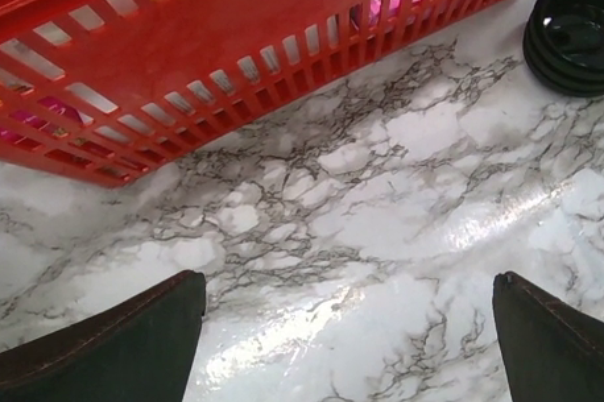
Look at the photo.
Measured sideways from the fingers, the position of the black lid seen at (590, 34) is 17.6 centimeters to the right.
To be level with the black lid seen at (590, 34), the gripper must still advance 27.9 centimeters.
